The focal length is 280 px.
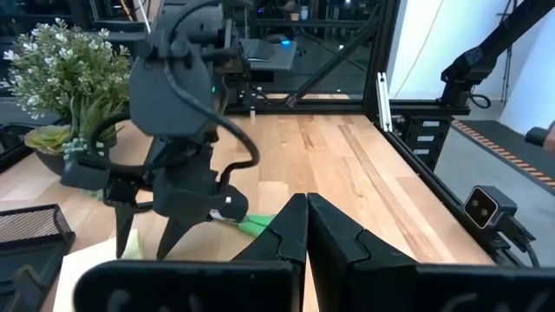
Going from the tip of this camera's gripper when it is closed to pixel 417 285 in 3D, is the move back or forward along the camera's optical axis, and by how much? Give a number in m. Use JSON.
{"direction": "back", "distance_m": 0.075}

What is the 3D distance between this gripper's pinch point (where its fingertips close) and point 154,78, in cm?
15.6

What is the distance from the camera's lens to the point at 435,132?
76.4 cm

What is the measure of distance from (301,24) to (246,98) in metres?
3.040

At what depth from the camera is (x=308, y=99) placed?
772 mm

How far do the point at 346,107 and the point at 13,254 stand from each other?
2.261ft

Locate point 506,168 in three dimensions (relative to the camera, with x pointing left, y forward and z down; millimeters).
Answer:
(-1776, 2177, 77)

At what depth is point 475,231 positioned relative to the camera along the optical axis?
366 mm

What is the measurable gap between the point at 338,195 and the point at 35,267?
38.7 centimetres

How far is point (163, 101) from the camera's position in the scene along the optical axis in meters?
0.201

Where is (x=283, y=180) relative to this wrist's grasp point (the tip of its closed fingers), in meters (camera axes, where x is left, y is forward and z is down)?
(0.005, 0.360, 0.017)

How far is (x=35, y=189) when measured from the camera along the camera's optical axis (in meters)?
0.429

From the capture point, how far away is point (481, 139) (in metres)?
2.640

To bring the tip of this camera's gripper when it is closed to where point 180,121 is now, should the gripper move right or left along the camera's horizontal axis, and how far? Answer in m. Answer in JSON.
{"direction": "left", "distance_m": 0.082}

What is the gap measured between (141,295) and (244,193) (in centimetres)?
40.3

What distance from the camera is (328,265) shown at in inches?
2.87

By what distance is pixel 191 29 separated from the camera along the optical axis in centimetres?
21.5

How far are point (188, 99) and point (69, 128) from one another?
0.356 m

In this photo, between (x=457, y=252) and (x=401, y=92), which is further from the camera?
(x=401, y=92)

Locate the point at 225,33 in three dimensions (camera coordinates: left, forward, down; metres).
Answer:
(0.043, 0.224, -0.100)

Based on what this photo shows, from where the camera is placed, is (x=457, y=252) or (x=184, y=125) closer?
(x=184, y=125)

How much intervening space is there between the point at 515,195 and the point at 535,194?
148 mm

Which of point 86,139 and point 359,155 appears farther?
point 359,155

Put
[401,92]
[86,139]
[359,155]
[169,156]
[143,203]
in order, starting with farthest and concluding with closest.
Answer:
[401,92]
[359,155]
[86,139]
[143,203]
[169,156]

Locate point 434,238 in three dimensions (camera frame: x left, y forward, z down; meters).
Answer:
(-0.200, 0.363, 0.104)

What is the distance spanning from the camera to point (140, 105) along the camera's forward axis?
0.200 m

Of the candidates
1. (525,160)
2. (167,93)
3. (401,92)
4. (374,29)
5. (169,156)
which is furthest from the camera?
(401,92)
